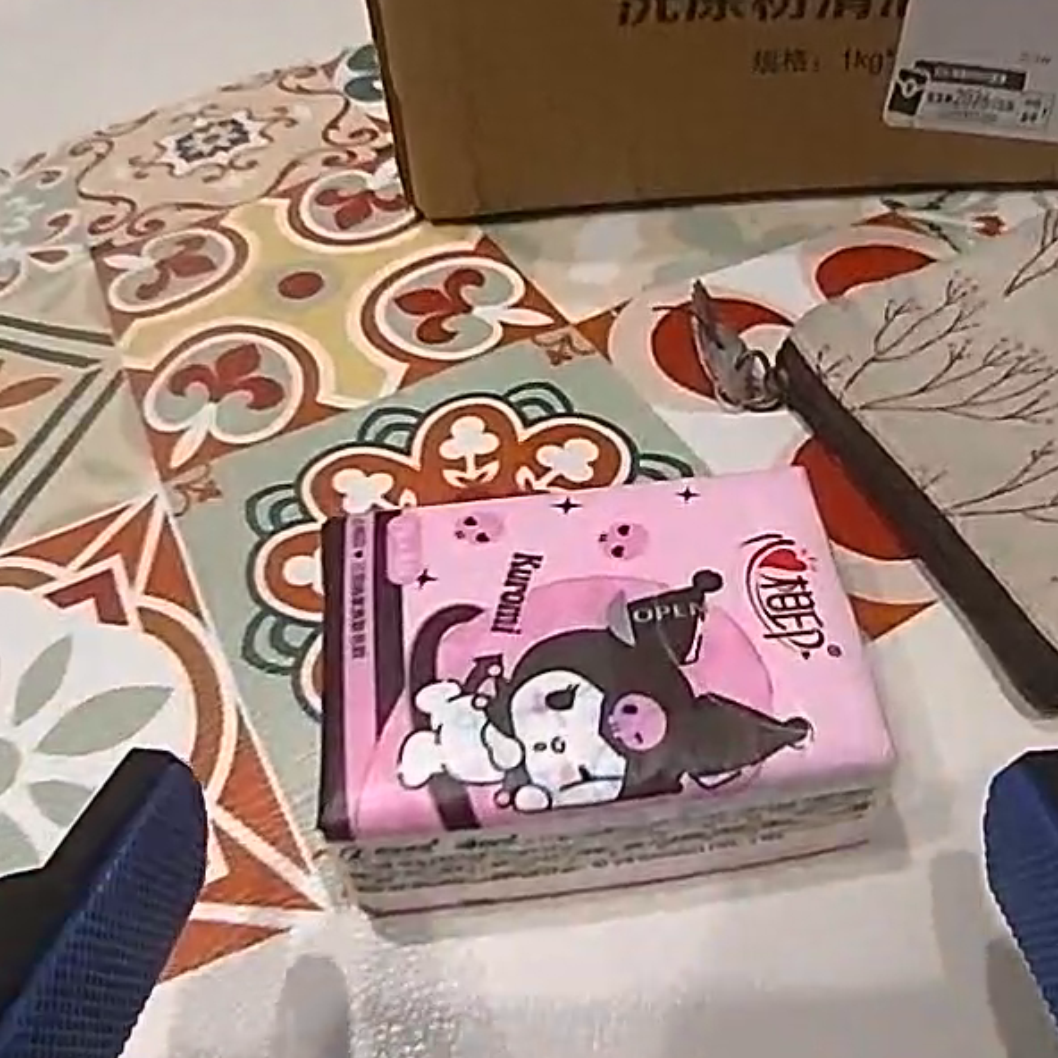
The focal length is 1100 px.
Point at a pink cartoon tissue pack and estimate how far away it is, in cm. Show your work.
Pixel: (622, 683)
Endpoints: (323, 716), (865, 661)
Span in the image = sqrt((865 - 323)**2 + (716 - 661)**2) = 545 px
Real span ~ 6.9 cm
Distance = focal length * real span / span in the image = 1100 * 6.9 / 545 = 13.9 cm
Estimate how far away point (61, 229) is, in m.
0.283
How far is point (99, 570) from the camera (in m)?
0.189
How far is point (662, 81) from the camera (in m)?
0.238
